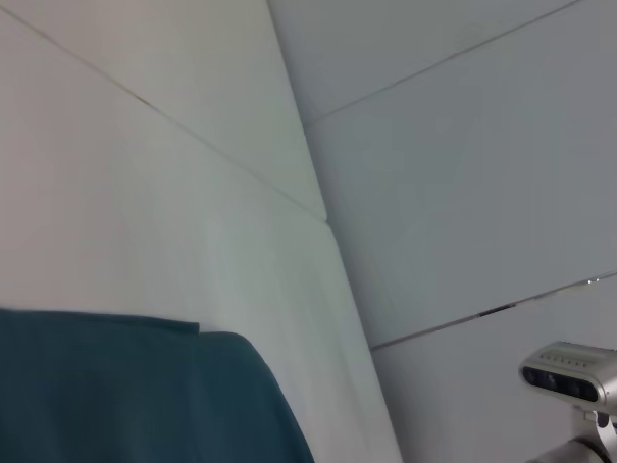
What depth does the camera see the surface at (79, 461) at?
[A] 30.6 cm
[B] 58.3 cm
[A]
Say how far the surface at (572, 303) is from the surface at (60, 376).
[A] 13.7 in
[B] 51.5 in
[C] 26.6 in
[C]
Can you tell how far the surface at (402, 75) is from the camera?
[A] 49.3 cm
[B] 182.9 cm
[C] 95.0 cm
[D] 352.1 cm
[C]
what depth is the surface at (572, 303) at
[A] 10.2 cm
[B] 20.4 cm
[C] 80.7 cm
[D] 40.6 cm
[C]
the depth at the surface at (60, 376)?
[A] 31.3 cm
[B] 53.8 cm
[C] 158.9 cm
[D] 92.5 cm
[A]
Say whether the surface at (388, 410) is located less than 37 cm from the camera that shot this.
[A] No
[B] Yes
[A]
